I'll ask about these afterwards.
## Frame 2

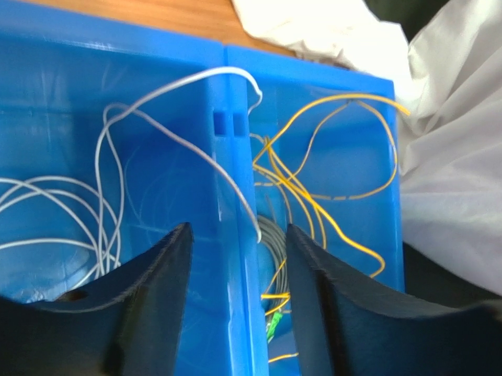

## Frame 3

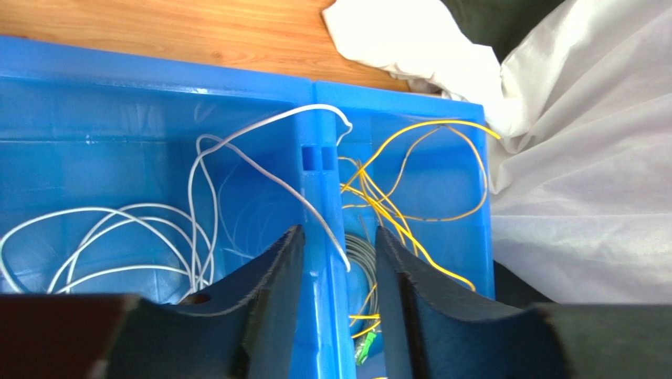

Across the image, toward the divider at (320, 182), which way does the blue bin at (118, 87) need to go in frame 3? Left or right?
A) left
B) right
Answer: B
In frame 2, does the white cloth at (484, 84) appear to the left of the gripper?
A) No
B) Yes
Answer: A
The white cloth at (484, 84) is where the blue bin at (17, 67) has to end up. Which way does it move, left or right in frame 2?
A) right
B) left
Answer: A
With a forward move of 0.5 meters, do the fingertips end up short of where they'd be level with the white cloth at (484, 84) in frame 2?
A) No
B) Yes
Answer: A
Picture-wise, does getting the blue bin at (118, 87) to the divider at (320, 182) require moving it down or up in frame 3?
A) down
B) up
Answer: A
